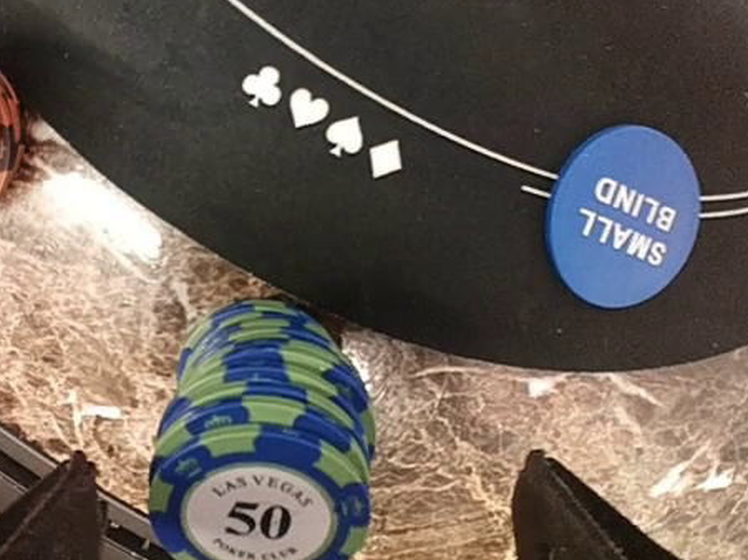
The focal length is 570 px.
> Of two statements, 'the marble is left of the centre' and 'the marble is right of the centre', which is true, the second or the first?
The first.
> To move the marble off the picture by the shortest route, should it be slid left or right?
Left.
